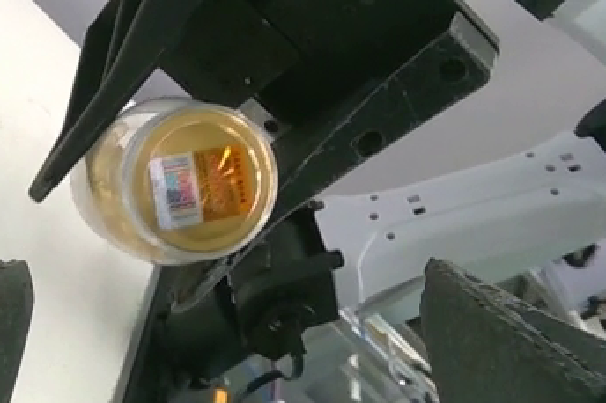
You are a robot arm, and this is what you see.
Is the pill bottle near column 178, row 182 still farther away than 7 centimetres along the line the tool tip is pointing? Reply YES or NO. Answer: NO.
